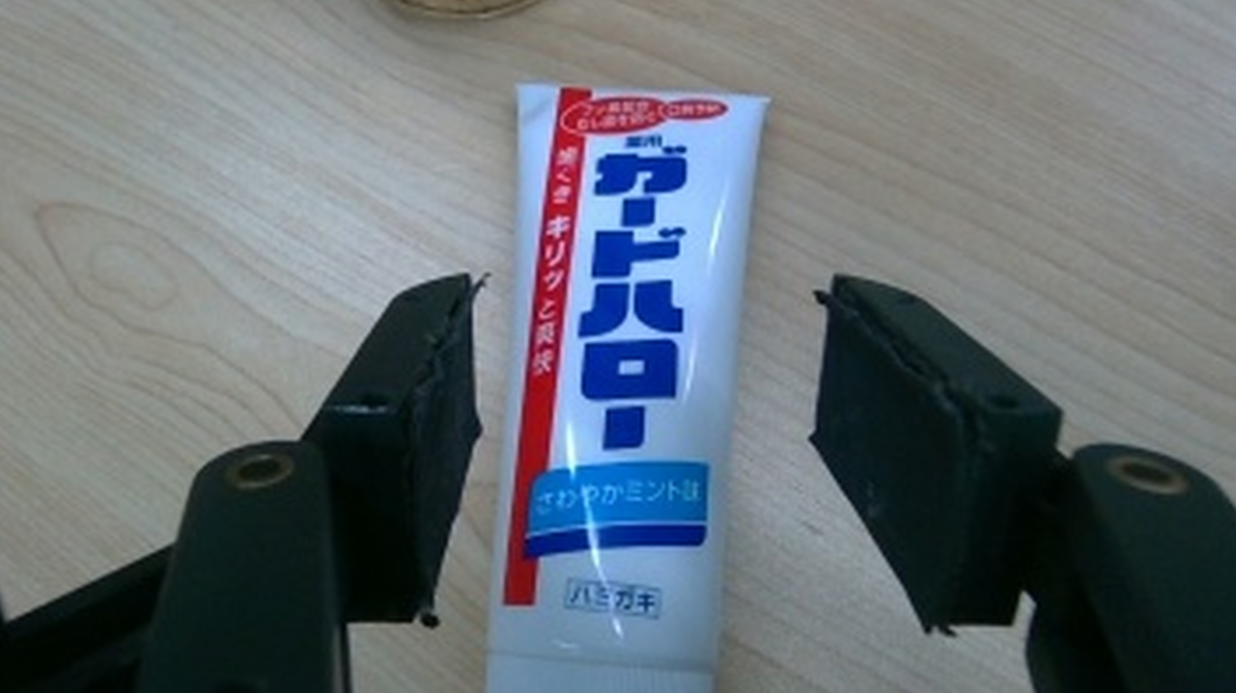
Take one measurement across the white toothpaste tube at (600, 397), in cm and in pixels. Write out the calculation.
True size ≈ 4.2 cm
Edge pixels: (509, 392), (733, 405)
Size in the image = sqrt((733 - 509)^2 + (405 - 392)^2) = 224 px
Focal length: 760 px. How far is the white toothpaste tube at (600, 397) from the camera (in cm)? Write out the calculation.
Depth = focal length * true size / size in the image = 760 * 4.2 / 224 = 14.2 cm
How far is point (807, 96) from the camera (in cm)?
19.6
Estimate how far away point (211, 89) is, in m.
0.198
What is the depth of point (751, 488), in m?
0.161
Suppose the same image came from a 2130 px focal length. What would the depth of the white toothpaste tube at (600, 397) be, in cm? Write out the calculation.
Depth = focal length * true size / size in the image = 2130 * 4.2 / 224 = 39.9 cm
